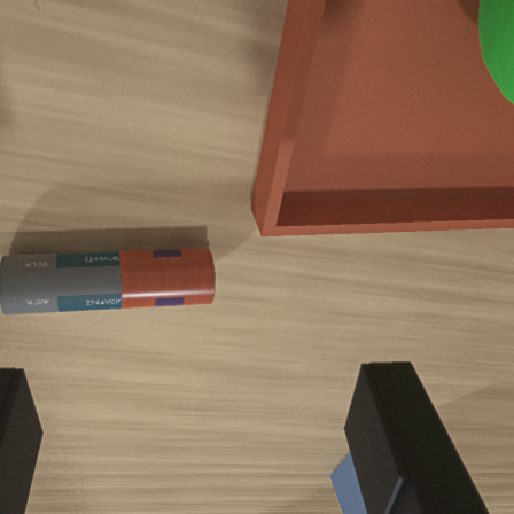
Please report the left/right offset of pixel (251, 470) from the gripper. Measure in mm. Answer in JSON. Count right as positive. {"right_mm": 35}
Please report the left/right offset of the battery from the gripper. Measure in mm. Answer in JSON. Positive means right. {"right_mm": -25}
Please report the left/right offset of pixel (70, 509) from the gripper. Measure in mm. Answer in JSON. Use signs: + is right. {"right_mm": -61}
